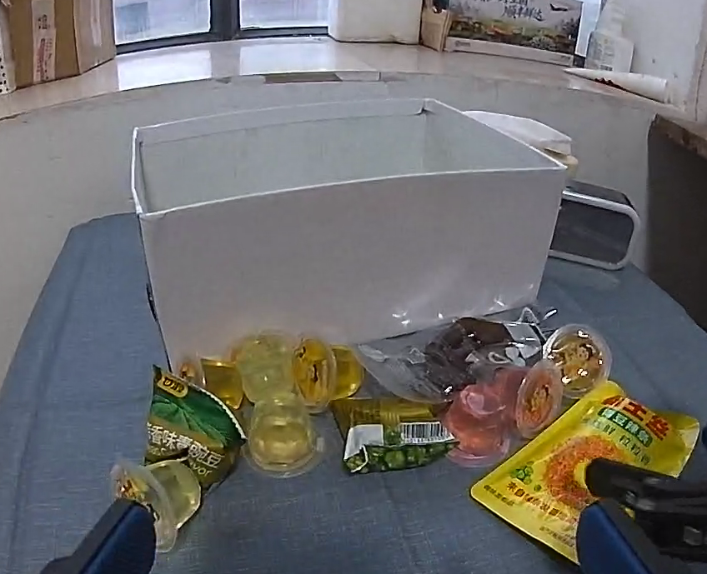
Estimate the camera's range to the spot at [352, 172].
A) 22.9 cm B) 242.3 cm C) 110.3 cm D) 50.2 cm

D

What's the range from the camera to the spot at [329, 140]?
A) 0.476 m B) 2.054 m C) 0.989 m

A

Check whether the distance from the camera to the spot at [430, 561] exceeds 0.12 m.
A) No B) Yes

B

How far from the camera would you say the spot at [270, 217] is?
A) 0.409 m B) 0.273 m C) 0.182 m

B

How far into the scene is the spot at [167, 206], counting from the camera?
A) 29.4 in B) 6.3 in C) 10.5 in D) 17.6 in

D

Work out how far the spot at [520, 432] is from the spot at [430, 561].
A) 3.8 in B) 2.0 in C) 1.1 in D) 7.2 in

A

